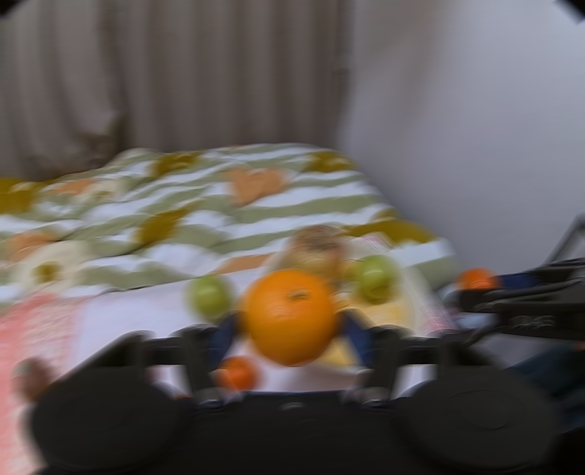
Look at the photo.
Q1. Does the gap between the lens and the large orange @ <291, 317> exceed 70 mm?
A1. yes

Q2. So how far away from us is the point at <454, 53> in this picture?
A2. Roughly 526 mm from the viewpoint.

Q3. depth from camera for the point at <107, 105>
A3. Estimated at 859 mm.

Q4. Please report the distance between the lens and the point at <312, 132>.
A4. 1391 mm.

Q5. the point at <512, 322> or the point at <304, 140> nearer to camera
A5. The point at <512, 322> is in front.

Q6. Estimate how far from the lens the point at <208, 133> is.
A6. It's roughly 1247 mm from the lens.

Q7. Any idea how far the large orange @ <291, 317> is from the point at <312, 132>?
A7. Somewhere around 1453 mm.

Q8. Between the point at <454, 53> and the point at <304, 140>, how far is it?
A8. Straight line: 990 mm.

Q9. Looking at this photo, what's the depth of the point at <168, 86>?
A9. The depth is 1015 mm.

